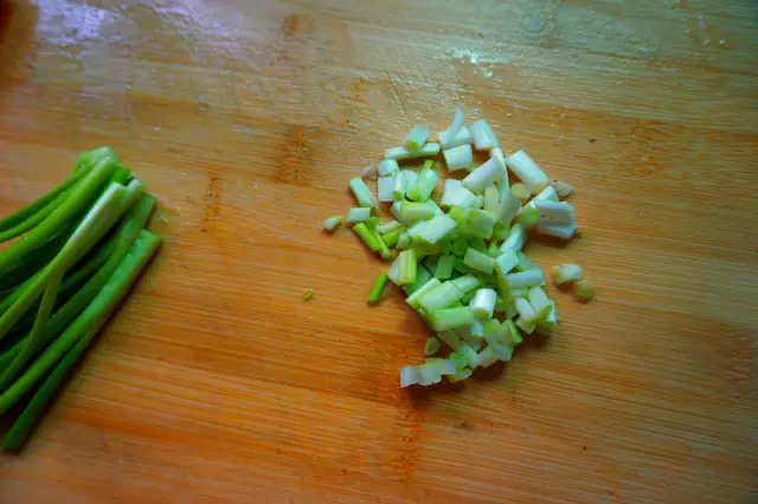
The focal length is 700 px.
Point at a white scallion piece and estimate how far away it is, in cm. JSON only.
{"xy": [411, 153], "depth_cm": 27.9}
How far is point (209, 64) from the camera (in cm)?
29.8
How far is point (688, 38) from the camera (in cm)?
28.8
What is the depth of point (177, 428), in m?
0.255
